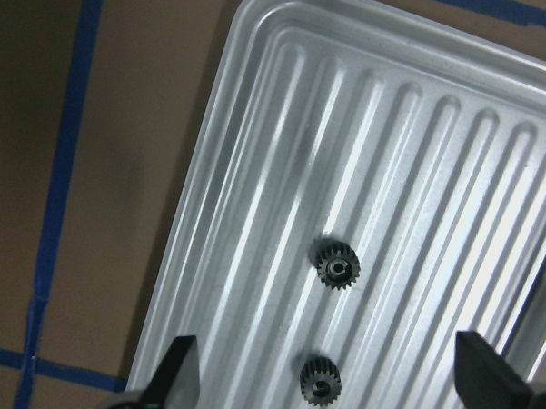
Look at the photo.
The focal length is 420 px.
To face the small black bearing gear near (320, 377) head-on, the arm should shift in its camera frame down.
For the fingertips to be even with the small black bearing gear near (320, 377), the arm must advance 5.4 cm.
